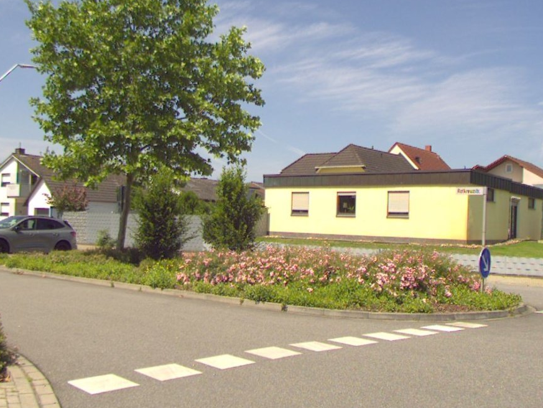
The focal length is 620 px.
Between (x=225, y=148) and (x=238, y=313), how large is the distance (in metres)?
8.66

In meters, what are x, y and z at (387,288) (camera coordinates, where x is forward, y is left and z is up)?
(11.63, -2.12, -1.51)

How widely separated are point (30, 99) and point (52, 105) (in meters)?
1.83

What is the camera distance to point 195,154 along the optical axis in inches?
818

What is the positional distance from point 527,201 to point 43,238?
28.2 metres

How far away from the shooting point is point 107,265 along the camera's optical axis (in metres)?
15.9

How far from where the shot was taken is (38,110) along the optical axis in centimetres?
1942

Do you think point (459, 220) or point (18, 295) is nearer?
point (18, 295)

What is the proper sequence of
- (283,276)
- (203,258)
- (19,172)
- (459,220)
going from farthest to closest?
(19,172) > (459,220) > (203,258) > (283,276)

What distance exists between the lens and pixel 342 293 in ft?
37.8

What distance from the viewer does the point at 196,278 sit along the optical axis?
45.6ft

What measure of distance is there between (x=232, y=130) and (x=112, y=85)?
13.8 feet

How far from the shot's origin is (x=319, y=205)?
34.7 meters

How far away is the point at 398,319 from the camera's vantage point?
10445 mm

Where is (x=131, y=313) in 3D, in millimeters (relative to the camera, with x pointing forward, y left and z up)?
(9705, 2241, -1685)

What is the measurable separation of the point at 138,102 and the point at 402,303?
35.8 feet

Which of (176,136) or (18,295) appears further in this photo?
(176,136)

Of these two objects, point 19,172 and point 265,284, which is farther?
point 19,172

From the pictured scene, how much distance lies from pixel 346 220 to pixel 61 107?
61.9 feet

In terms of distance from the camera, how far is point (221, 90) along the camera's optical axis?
61.5 ft

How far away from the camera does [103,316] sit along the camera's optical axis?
364 inches

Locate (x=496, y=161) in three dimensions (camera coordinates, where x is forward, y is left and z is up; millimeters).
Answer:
(70375, -24665, 4477)

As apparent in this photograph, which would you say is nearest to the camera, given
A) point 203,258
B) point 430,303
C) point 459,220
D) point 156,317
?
point 156,317
